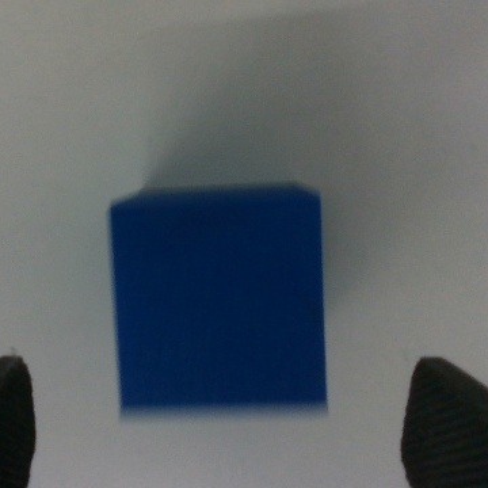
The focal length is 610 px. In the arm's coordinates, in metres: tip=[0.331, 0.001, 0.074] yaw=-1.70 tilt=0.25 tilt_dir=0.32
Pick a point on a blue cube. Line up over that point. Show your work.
Blue cube: pixel (218, 252)
Going straight down, the gripper lands at: (224, 365)
Error right in the image: about -0.001 m
Error up in the image: about 0.026 m
Image right, in the arm's axes = (cos(yaw), sin(yaw)) = (cos(-1.70), sin(-1.70)) = (-0.129, -0.992)
Image up, in the arm's axes = (-sin(yaw), cos(yaw)) = (0.992, -0.129)
Move = error right * image right + error up * image up = -0.001 * (-0.129, -0.992) + 0.026 * (0.992, -0.129) = (0.026, -0.002) m
Target = tip + move = (0.331, 0.001) + (0.026, -0.002) = (0.357, -0.001) m
Distance to move = sqrt(0.026^2 + (-0.002)^2) = 0.026 m
Lined up before the move (within 0.02 m)? 0.026 >= 0.02, so no
